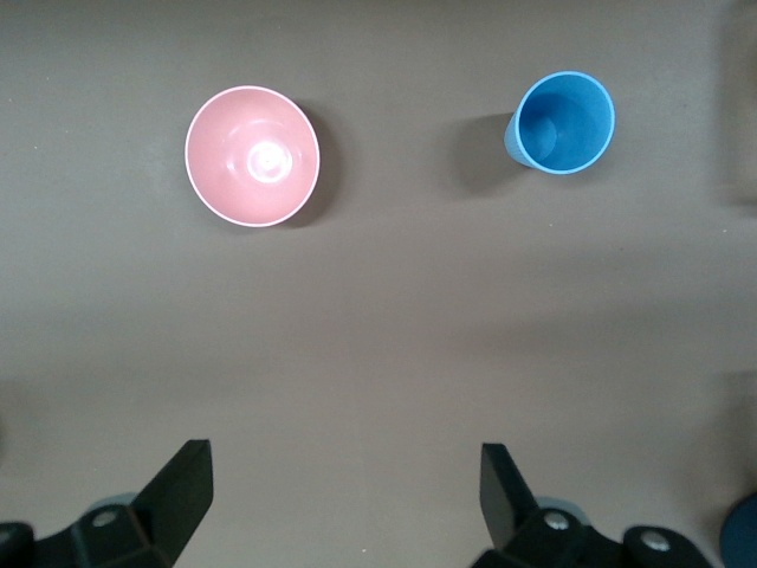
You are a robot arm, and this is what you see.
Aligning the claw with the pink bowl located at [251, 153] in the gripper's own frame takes 126 mm to the left and 163 mm up.
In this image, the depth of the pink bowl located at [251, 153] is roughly 491 mm.
